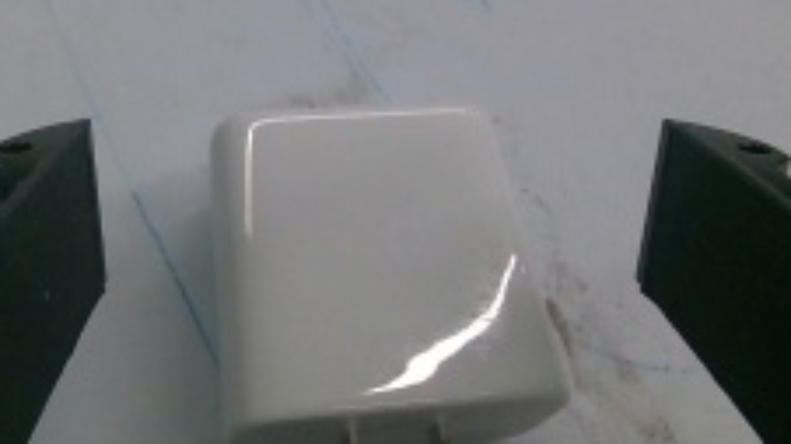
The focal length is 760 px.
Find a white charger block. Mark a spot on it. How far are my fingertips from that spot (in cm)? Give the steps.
Where the fingertips would meet: pixel (369, 211), depth ≈ 11.4 cm
White charger block: pixel (386, 274), depth ≈ 11.1 cm
Ahead = object depth - fingertip depth = 11.1 - 11.4 = -0.3 cm
Right of the fingertips ≈ 0.2 cm
Down from the fingertips ≈ 0.9 cm
Distance = √(ahead² + right² + down²) = √((-0.3)² + 0.2² + 0.9²) = 1.0 cm
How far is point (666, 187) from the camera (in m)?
0.10
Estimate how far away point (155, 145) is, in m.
0.15
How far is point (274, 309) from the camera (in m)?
0.11
